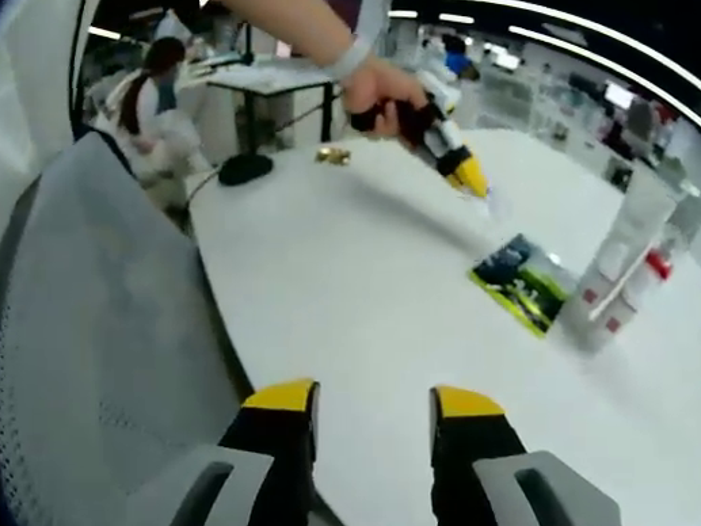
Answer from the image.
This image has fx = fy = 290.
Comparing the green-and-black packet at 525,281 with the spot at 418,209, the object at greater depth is the spot at 418,209.
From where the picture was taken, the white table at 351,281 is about 29.5 cm away.
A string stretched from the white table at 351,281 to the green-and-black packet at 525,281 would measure 21.0 cm.
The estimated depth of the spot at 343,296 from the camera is 28.1 cm.
